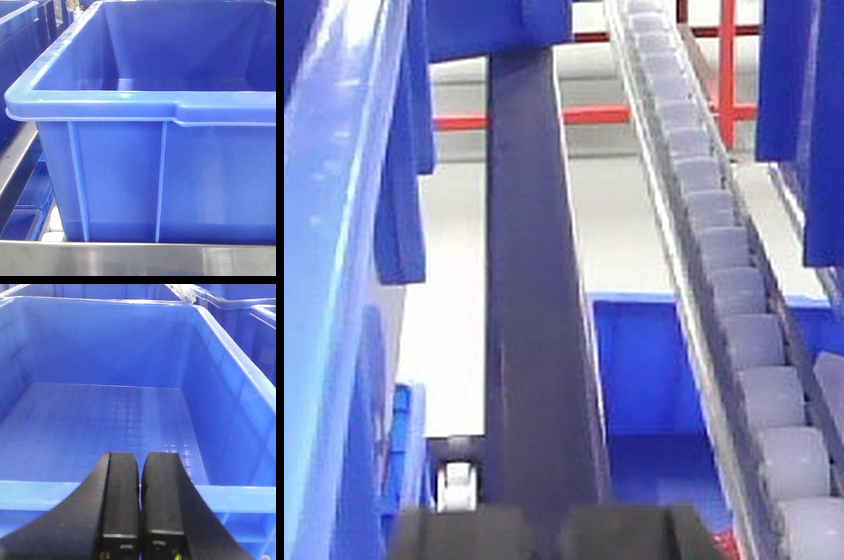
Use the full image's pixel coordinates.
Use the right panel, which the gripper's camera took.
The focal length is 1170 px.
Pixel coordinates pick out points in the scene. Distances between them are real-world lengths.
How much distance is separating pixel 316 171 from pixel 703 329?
32.7cm

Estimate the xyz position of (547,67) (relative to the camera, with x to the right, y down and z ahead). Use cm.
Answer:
(-0.9, -12.2, 66.5)

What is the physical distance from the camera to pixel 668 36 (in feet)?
2.500

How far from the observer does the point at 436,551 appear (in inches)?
3.86

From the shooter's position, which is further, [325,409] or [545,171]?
[545,171]

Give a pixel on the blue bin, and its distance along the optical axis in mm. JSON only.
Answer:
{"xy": [317, 216], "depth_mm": 185}

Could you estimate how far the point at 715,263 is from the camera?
21.02 inches

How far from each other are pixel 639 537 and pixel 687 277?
446 millimetres

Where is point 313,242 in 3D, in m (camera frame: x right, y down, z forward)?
(-0.038, -0.006, 0.177)

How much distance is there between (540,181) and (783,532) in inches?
8.40

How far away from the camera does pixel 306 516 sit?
131 mm

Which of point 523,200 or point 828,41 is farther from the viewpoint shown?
point 523,200

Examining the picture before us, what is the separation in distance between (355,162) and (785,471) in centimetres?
25.8

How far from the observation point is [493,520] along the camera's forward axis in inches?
4.01

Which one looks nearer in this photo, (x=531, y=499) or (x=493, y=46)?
(x=531, y=499)

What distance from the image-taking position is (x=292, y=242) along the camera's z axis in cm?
17.7

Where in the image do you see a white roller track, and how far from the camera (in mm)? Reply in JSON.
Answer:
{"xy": [753, 355], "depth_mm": 474}

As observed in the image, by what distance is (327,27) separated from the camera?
258mm

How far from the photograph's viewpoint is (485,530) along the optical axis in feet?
0.329
